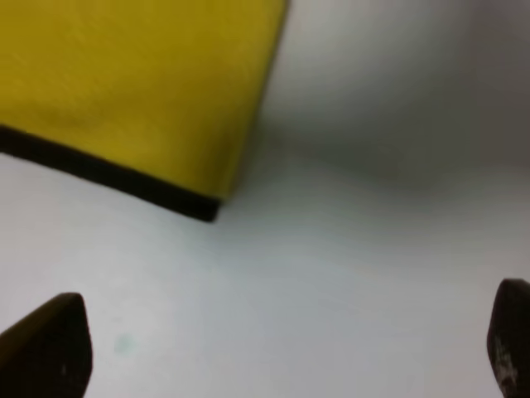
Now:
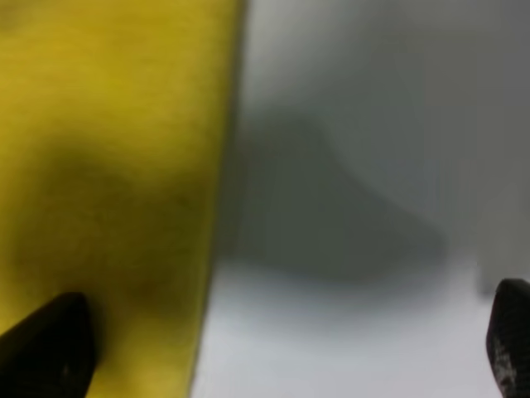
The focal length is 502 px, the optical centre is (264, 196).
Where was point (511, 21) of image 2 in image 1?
out of view
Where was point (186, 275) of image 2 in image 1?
[254, 63]
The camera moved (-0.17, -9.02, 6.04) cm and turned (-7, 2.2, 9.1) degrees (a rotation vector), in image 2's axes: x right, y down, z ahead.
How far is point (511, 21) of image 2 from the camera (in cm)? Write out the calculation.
In image 1: out of view, so can't triangulate
Depth: about 11.7 cm
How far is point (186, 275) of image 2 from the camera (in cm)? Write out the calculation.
In image 1: (254, 63)
Lens distortion: small
With the camera's turn undone = (254, 63) rotated by (7, -2.2, -9.1) degrees = (207, 0)
Shift in y = 0 - 275 = -275 px
Pixels from centre = 0 - 196 = -196 px
Depth = (focal length * move down - pixels from centre * move ahead) / shift = (502 * (-9.02) - (-196) * 6.04) / (-275) = (-4528.04 - (-1183.84)) / (-275) = -3344.2 / (-275) = 12.2 cm
